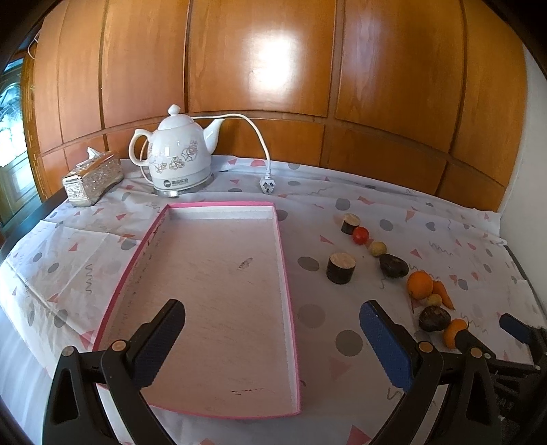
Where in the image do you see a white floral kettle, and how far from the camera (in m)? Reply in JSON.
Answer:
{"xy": [179, 157], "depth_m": 0.377}

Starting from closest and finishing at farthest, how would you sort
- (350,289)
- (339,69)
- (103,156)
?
(350,289) < (339,69) < (103,156)

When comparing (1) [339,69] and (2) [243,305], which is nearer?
(2) [243,305]

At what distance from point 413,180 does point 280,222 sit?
0.447 metres

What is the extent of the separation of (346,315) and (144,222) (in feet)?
1.179

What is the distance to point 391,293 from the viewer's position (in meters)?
0.245

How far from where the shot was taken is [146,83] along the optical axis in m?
0.414

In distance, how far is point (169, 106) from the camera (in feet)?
1.526

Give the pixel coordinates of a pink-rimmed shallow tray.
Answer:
(284,260)

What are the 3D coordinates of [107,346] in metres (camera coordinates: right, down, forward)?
(-0.165, 0.109, 0.141)

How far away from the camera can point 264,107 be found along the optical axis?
45.4 cm

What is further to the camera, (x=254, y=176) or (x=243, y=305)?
(x=254, y=176)

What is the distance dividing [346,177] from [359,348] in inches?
17.33

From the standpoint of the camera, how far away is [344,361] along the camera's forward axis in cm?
17.1

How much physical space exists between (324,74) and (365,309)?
1.697ft

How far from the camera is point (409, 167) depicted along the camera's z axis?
477mm

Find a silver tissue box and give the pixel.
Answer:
(92, 183)

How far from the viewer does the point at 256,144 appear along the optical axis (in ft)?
1.689

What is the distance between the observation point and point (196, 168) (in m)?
0.411

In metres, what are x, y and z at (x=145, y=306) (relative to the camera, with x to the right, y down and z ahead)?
(-0.145, 0.079, 0.201)
